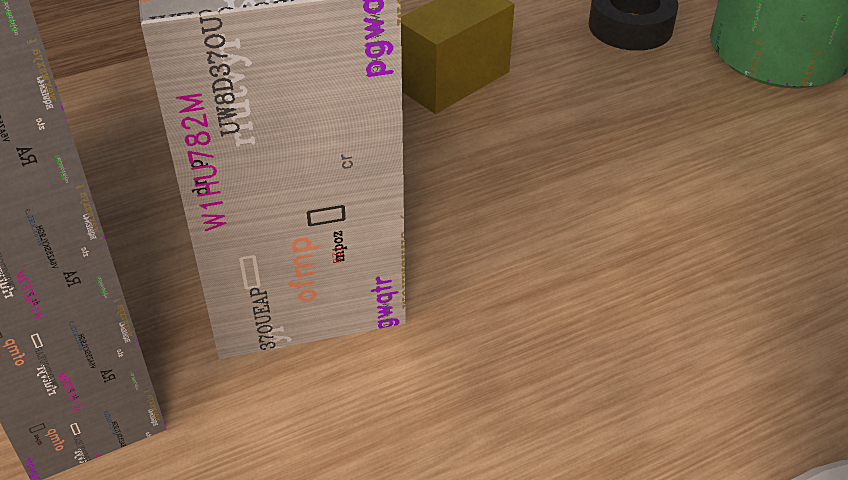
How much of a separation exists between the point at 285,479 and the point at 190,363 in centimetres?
7.7

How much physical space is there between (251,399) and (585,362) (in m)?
0.151

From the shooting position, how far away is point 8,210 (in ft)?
1.028

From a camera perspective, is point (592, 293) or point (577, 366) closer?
point (577, 366)

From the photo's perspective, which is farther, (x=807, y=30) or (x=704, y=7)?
(x=704, y=7)

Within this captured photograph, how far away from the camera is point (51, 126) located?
301 millimetres

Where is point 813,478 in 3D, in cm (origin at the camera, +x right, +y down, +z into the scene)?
(14.5, 8.9, 36.7)

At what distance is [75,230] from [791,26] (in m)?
0.416

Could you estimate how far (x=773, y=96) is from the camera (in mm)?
590

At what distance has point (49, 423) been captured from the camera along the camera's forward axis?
385mm

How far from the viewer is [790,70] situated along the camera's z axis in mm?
580

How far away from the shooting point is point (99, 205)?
20.51 inches

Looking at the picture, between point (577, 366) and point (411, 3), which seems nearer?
point (577, 366)

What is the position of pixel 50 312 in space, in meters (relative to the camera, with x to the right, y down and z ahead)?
(-0.132, 0.026, 0.349)

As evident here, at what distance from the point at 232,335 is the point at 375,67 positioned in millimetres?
149

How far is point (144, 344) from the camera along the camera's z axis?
17.92 inches

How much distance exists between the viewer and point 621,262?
0.493 m
